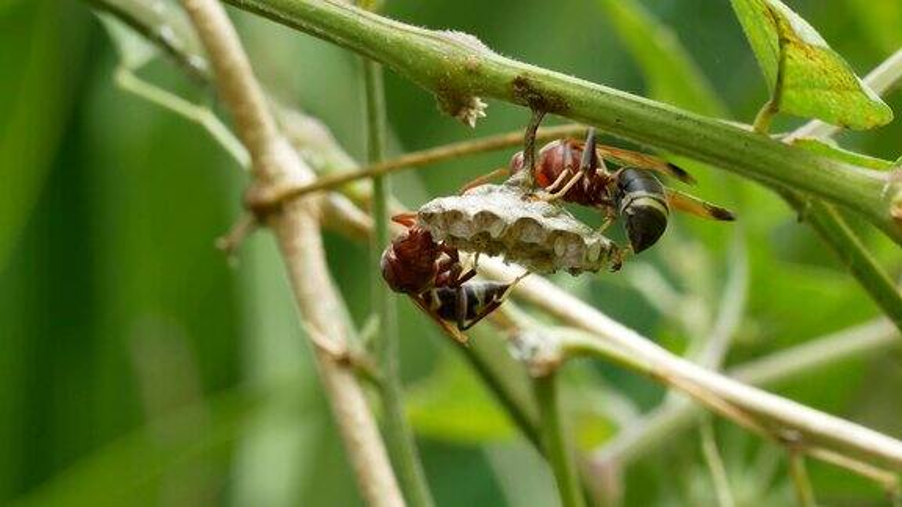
The wasp at (x=613, y=185) or the thin branch at (x=387, y=305): which one is nearer the camera? Answer in a sentence.
Answer: Measured from the camera, the closer of the wasp at (x=613, y=185) and the thin branch at (x=387, y=305) is the wasp.
Quick question, how long is the wasp at (x=613, y=185)? Use cm. Answer in a sentence.
Answer: The overall length of the wasp at (x=613, y=185) works out to 2.8 centimetres.
Hey, how wide's the wasp at (x=613, y=185)? Use cm. Tell me briefly.
Answer: In reality, the wasp at (x=613, y=185) is 1.0 centimetres wide.
